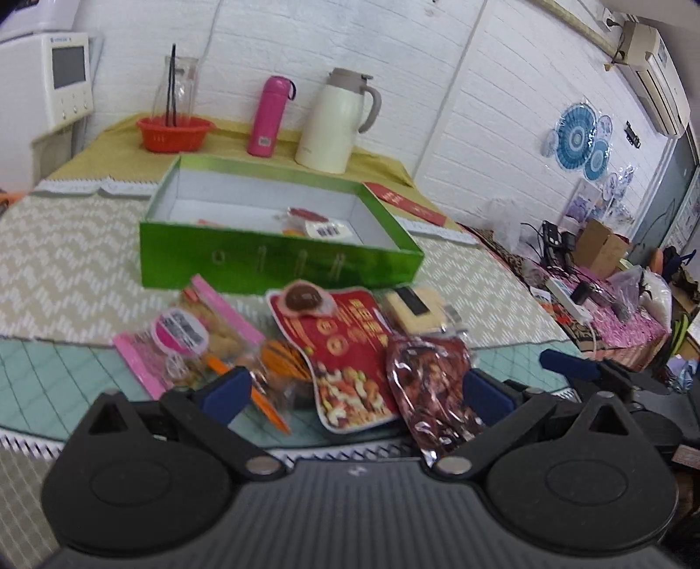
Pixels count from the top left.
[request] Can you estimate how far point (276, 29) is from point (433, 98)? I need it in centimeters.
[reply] Looks like 47.8 cm.
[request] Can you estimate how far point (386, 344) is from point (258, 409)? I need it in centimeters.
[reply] Looks like 10.7 cm.
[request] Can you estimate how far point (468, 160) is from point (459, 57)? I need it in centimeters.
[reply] Looks like 34.9 cm.
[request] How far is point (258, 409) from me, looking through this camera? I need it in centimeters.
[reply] Roughly 20.5 cm.
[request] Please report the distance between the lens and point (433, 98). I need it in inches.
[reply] It's roughly 31.8 in from the lens.
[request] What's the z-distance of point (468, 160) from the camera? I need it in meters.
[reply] Point (468, 160) sits about 0.973 m away.
